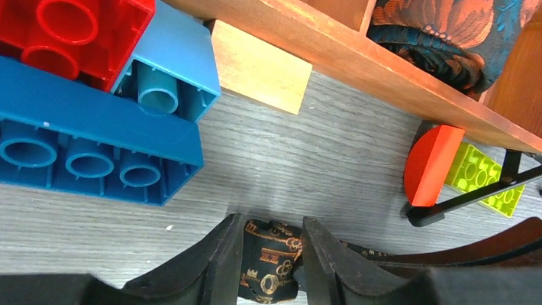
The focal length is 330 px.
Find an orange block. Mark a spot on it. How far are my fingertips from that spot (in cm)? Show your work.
Where the fingertips would meet: at (269, 222), depth ~ 14.9 cm
Orange block: at (432, 154), depth ~ 20.5 cm
Ahead = object depth - fingertip depth = 20.5 - 14.9 = 5.6 cm
Right of the fingertips ~ 10.1 cm
Down from the fingertips ~ -3.6 cm
Straight-line distance = sqrt(ahead**2 + right**2 + down**2) = sqrt(5.6**2 + 10.1**2 + (-3.6)**2) = 12.1 cm
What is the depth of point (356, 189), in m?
0.21
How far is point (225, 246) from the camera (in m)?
0.10
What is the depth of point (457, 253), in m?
0.16
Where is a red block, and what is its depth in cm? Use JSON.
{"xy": [72, 36], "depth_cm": 8.7}
